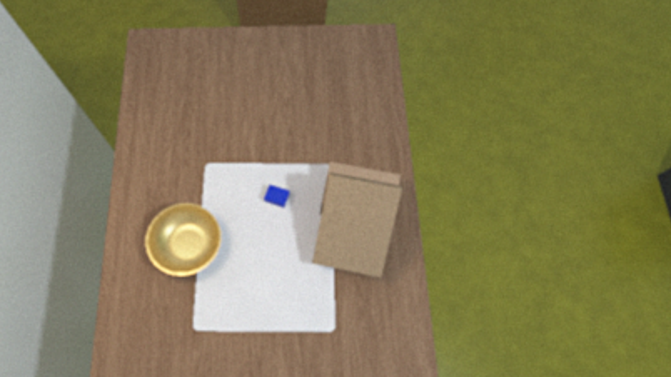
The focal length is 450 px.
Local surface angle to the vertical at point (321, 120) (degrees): 90
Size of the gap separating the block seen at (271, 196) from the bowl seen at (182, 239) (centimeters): 8.8
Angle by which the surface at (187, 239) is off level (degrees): 0
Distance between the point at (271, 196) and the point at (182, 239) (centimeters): 16.5
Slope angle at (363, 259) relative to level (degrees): 33
